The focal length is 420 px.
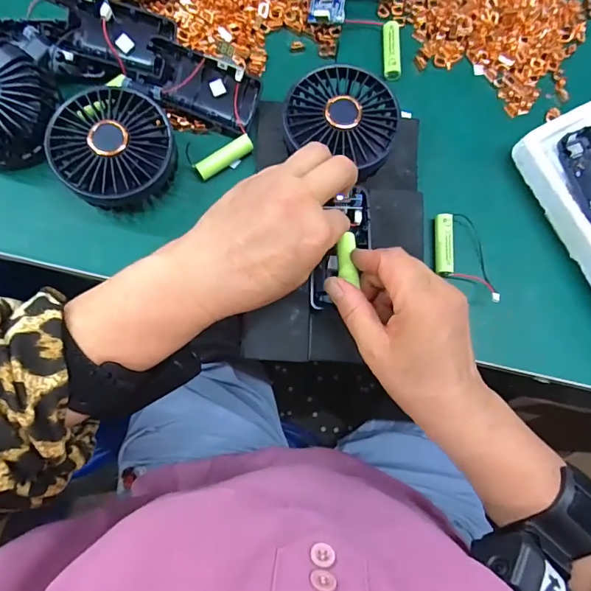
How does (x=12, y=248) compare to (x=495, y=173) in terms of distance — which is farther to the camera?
(x=495, y=173)

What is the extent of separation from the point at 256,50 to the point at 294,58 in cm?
3.4

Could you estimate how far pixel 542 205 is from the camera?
1.203ft

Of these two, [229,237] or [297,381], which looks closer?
[229,237]

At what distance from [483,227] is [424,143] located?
90 millimetres

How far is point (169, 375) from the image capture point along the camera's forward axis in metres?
0.283

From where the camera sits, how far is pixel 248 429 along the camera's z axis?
0.504 metres

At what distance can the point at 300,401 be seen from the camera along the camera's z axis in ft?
3.366

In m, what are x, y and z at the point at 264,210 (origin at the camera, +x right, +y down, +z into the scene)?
(-0.018, -0.048, 0.238)

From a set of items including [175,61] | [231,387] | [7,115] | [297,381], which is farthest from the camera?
[297,381]

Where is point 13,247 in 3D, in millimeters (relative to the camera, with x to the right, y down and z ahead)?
(-214, -36, 322)

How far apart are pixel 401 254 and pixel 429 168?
0.496ft

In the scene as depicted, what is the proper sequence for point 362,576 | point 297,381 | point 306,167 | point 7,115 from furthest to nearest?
point 297,381 > point 7,115 > point 306,167 > point 362,576

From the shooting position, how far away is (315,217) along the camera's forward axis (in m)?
0.242

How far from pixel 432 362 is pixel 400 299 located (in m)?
0.040

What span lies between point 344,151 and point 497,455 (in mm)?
223

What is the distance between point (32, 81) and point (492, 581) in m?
0.428

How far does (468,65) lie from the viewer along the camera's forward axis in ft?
1.274

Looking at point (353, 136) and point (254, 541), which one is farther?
point (353, 136)

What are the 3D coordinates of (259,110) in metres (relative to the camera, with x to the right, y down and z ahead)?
(-0.030, -0.154, 0.354)

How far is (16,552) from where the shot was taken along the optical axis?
0.210 meters

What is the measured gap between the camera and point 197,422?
1.585 ft

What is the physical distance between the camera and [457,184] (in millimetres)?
367
